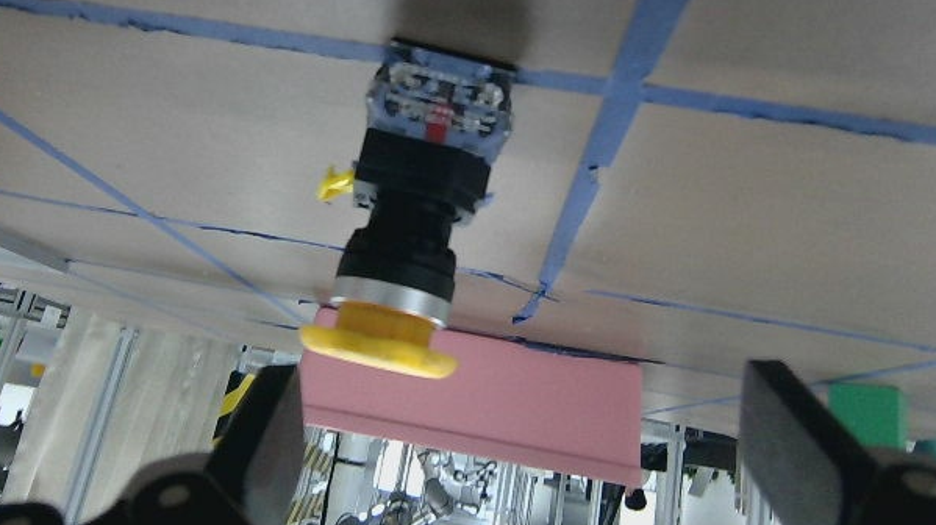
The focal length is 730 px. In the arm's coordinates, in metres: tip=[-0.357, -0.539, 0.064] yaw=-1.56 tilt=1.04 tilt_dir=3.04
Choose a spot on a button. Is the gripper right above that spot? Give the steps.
Button: at (416, 232)
Where the gripper would land: (562, 70)
Offset right in the image ≈ -0.029 m
Offset up in the image ≈ -0.005 m
Image right, in the arm's axes = (cos(yaw), sin(yaw)) = (cos(-1.56), sin(-1.56)) = (0.011, -1.000)
Image up, in the arm's axes = (-sin(yaw), cos(yaw)) = (1.000, 0.011)
Move = offset right * image right + offset up * image up = -0.029 * (0.011, -1.000) + (-0.005) * (1.000, 0.011) = (-0.005, 0.029) m
Goal = tip + move = (-0.357, -0.539) + (-0.005, 0.029) = (-0.362, -0.510) m
Distance to move = sqrt((-0.005)^2 + 0.029^2) = 0.029 m
Lined up (within 0.02 m)? 0.029 >= 0.02, so no
